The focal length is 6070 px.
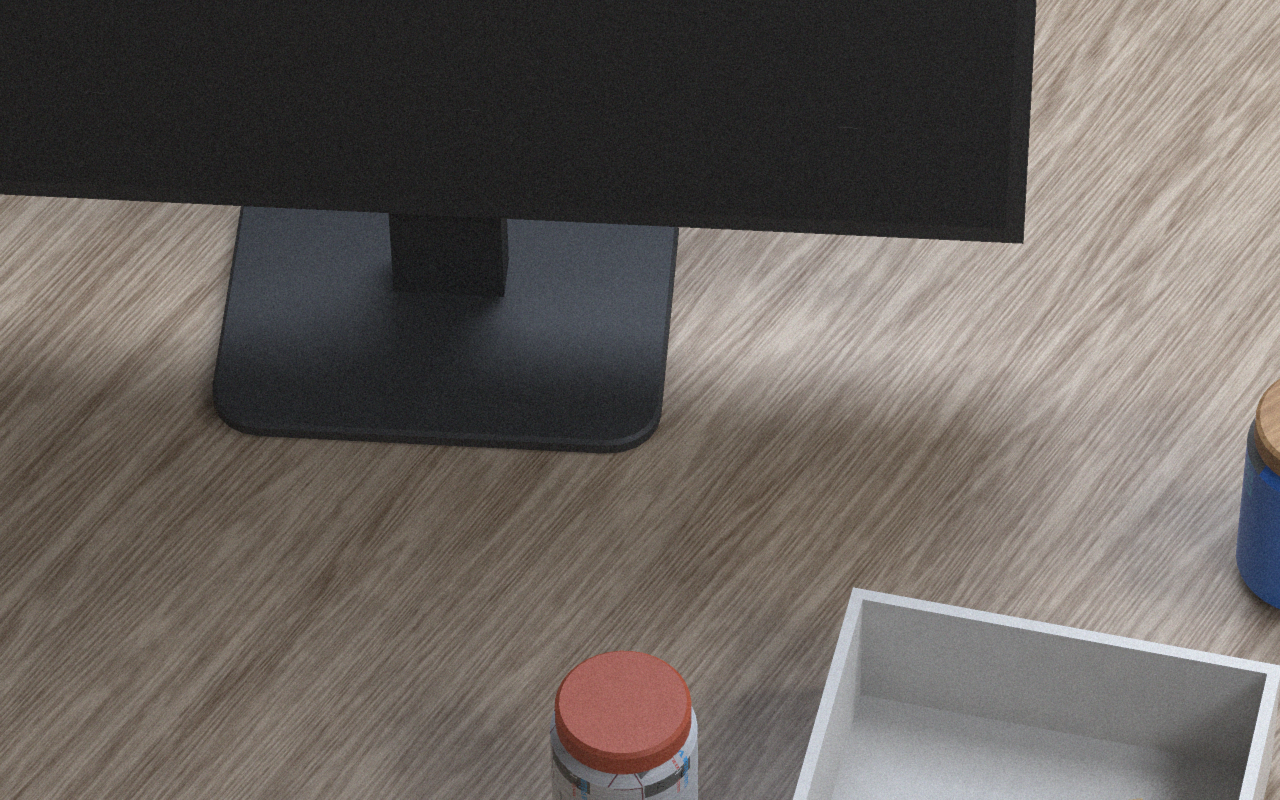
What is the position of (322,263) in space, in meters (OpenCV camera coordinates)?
(-0.158, -0.068, 3.015)

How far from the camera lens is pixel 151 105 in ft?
9.506

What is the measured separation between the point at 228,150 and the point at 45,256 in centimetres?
16.0

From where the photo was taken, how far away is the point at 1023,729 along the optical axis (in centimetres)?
283.2

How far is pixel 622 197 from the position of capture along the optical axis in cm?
292.2

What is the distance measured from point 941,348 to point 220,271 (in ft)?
1.186

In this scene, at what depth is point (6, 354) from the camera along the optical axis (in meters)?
2.993

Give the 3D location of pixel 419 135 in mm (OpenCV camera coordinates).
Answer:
(-105, -126, 2899)

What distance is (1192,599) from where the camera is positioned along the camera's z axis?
2.884 m

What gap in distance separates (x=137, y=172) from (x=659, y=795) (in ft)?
1.484

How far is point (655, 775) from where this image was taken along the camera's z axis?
2.681m

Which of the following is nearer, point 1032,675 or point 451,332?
point 1032,675

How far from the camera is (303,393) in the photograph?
296.1 cm

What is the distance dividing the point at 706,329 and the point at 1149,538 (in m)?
0.251

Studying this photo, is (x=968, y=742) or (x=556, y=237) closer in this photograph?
(x=968, y=742)

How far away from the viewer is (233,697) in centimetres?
285.3

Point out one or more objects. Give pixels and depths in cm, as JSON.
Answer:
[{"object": "monitor", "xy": [507, 178], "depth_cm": 291.8}]
